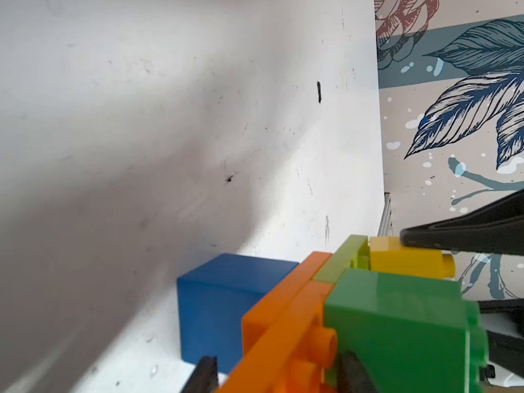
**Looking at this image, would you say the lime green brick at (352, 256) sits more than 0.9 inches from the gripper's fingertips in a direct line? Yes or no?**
yes

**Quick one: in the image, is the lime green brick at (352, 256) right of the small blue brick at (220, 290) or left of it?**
right

